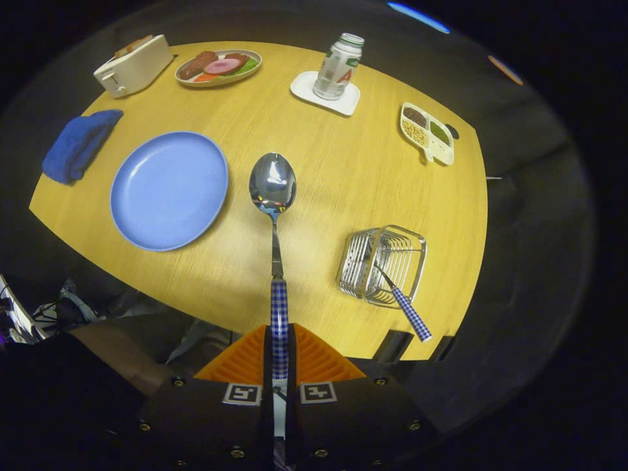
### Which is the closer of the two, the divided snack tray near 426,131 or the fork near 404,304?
fork

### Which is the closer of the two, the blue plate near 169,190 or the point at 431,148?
blue plate near 169,190

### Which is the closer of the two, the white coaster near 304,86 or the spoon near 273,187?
spoon

